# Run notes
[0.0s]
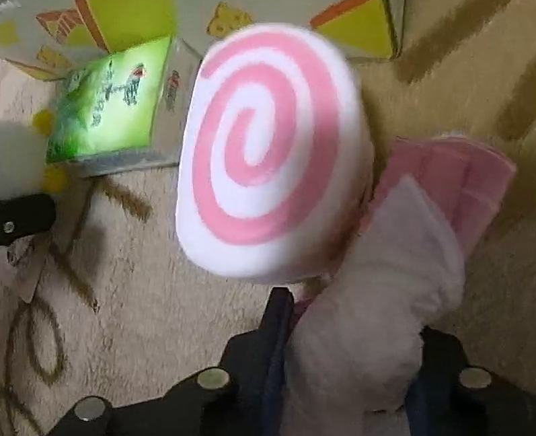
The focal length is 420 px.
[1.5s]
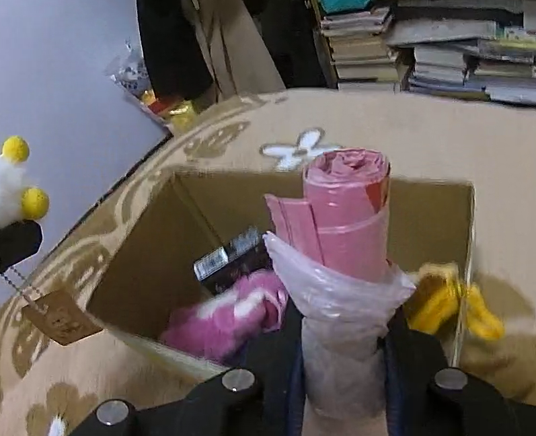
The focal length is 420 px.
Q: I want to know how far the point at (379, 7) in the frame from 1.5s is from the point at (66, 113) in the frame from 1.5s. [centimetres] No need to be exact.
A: The distance is about 101 cm.
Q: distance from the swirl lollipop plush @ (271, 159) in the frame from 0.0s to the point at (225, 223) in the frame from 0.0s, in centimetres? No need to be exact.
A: That's roughly 2 cm.
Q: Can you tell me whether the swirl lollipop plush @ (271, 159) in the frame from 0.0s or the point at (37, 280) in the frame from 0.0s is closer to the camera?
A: The swirl lollipop plush @ (271, 159) in the frame from 0.0s is the nearer one.
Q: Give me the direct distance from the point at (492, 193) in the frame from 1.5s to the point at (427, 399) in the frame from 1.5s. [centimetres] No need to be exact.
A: approx 36 cm
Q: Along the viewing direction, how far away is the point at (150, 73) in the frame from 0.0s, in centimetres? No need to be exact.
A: The depth is 16 cm.
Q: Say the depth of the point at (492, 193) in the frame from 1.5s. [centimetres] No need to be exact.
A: The depth is 37 cm.
